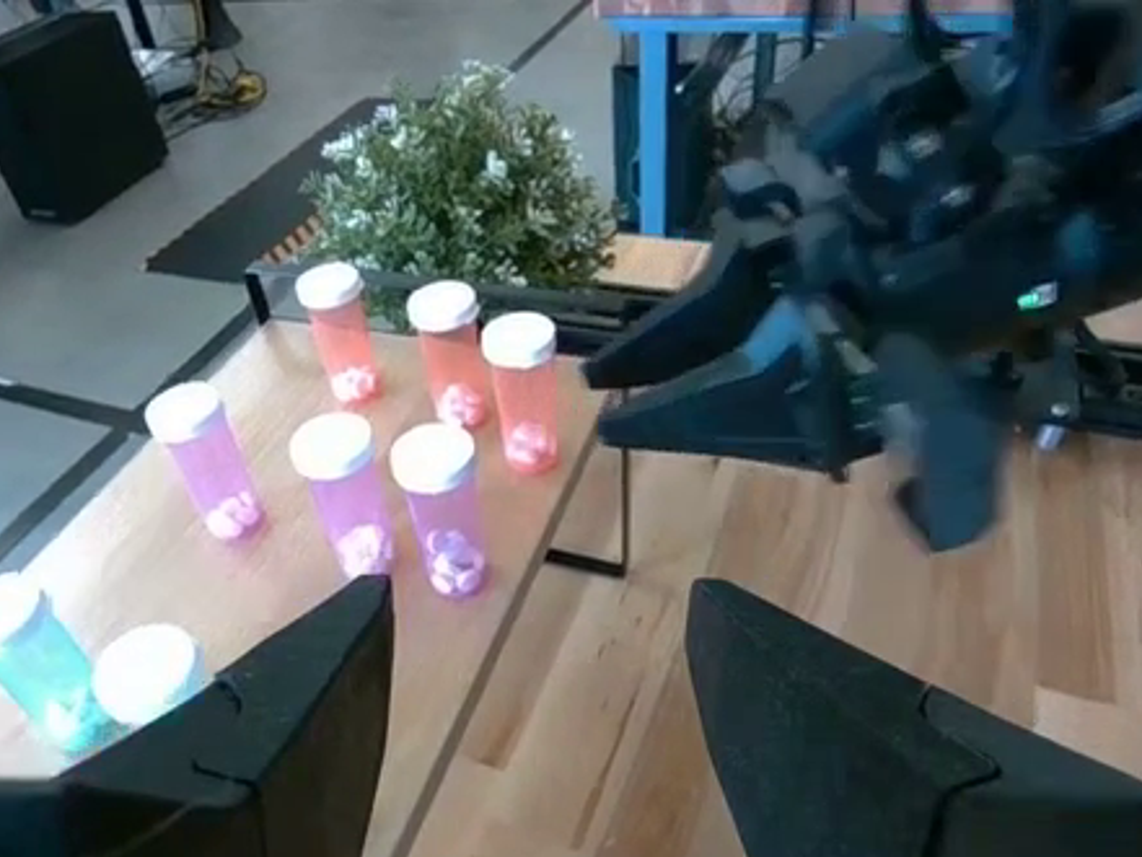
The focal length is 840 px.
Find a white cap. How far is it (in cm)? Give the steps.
Location: (516, 340)
Edges: (482, 340), (555, 340)
Size in the image = 555 - 482 = 73 px
True size: about 2.6 cm
Distance = focal length * true size / size in the image = 840 * 2.6 / 73 = 29.9 cm
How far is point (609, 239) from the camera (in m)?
0.522
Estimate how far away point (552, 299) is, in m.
0.431
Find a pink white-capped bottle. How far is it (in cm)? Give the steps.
Location: (327, 286)
Edges: (321, 264), (370, 398)
Size in the image = sqrt((370 - 321)^2 + (398 - 264)^2) = 143 px
True size: about 6.6 cm
Distance = focal length * true size / size in the image = 840 * 6.6 / 143 = 38.8 cm
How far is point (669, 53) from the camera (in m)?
1.520
